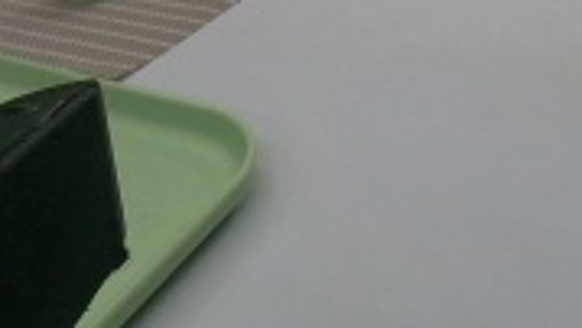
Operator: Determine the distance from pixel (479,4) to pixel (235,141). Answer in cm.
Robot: 17 centimeters.
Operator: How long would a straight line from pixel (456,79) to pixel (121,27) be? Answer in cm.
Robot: 17 centimeters.
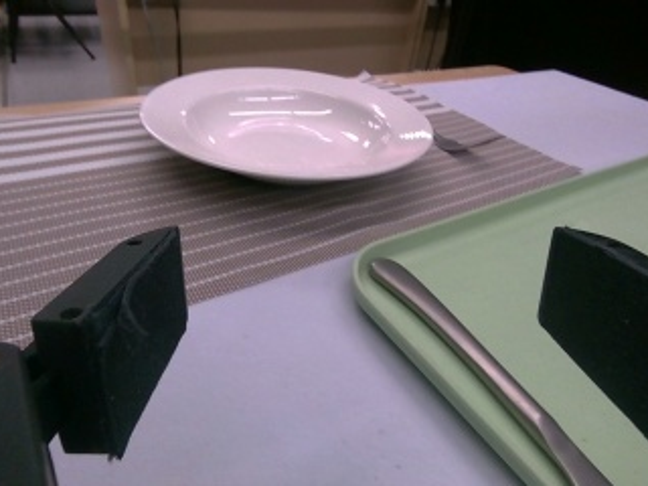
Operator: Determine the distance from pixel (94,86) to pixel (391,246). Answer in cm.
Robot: 263 centimeters.
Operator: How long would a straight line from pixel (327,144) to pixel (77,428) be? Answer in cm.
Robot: 31 centimeters.
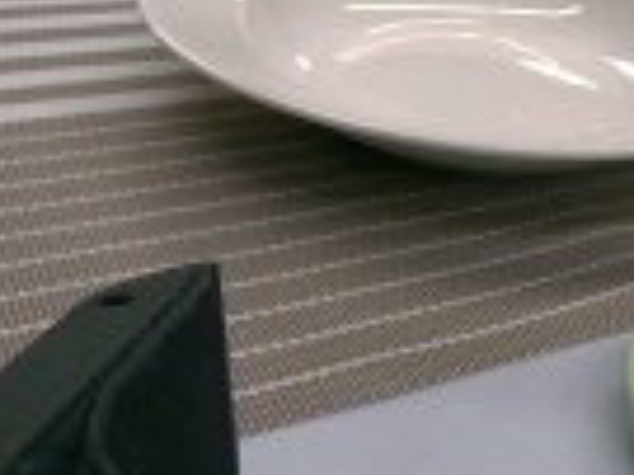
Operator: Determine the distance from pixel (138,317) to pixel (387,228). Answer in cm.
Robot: 19 centimeters.
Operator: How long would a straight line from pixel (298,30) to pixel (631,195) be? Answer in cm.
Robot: 12 centimeters.
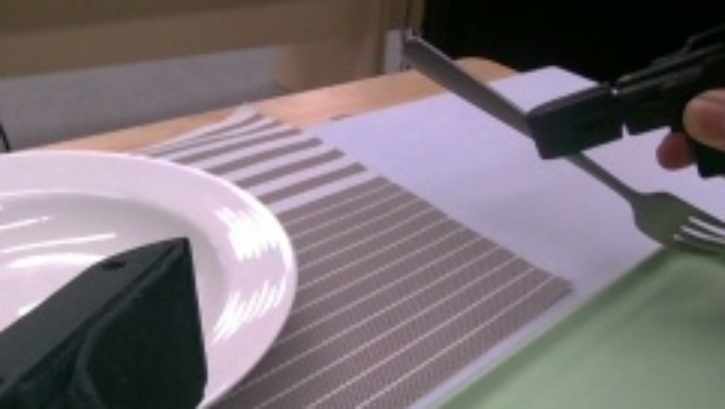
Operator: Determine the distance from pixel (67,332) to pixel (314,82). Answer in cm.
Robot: 229 centimeters.
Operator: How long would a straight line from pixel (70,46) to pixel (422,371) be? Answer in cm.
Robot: 144 centimeters.
